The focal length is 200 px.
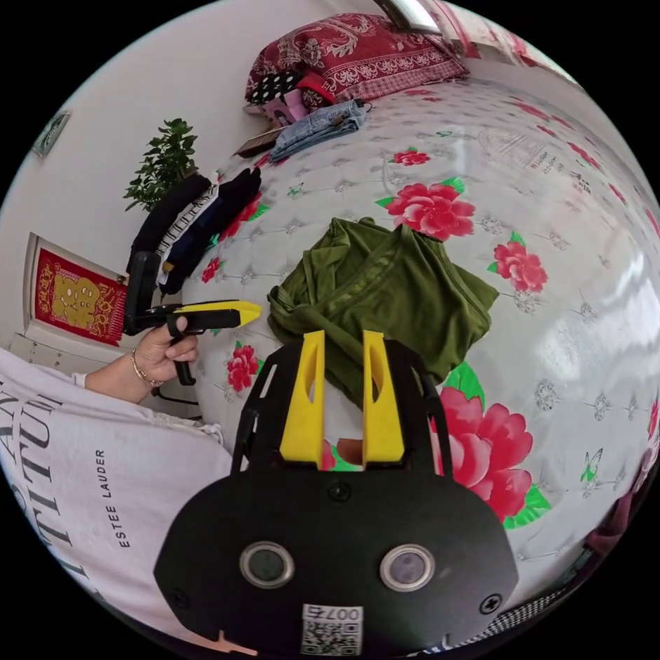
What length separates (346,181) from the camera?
1.554 feet

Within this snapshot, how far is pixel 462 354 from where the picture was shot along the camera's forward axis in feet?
0.739

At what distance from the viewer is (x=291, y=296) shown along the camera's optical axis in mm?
390

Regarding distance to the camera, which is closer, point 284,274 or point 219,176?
point 284,274

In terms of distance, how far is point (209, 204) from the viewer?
1.892ft

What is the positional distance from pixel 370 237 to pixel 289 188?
0.444 metres

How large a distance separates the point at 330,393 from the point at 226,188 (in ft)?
2.767

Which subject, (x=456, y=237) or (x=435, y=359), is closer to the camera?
(x=435, y=359)

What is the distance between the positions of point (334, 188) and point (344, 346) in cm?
46.9

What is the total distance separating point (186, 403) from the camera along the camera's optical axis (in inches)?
82.32

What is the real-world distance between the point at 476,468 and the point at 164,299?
2332 mm

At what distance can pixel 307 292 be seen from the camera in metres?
0.376

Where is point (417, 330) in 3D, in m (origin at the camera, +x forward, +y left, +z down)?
(0.268, -0.125, 0.000)

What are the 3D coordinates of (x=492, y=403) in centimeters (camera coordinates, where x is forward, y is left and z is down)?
(21.2, -23.1, 10.2)

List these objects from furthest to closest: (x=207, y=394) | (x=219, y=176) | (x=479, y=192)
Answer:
(x=219, y=176), (x=207, y=394), (x=479, y=192)

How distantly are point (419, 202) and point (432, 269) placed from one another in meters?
0.209

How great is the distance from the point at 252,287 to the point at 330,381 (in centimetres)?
33.2

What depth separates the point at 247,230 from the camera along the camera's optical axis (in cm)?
60.6

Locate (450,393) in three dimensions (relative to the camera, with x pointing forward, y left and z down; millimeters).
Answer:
(244, -173, 89)

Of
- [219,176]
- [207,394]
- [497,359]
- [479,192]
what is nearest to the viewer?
[497,359]

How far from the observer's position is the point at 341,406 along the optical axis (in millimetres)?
306

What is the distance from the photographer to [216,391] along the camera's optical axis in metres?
0.440

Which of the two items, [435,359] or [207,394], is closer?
[435,359]
